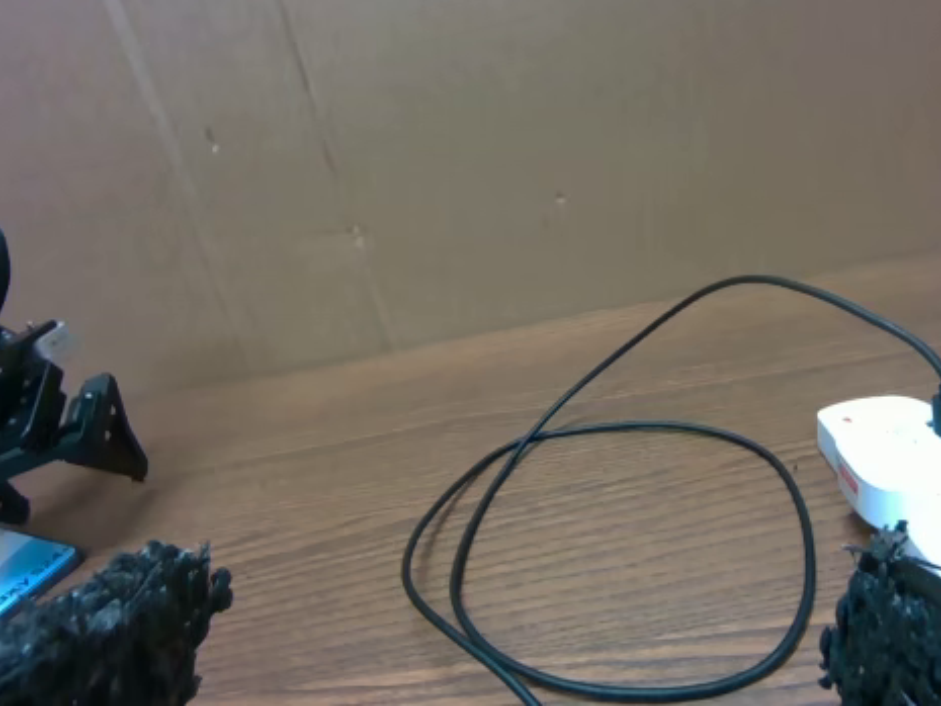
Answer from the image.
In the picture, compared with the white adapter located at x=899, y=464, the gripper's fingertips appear lower.
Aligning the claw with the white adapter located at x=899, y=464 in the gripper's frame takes 163 mm right and 101 mm down.
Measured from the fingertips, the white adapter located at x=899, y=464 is 257 mm away.
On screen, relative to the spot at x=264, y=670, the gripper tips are higher.
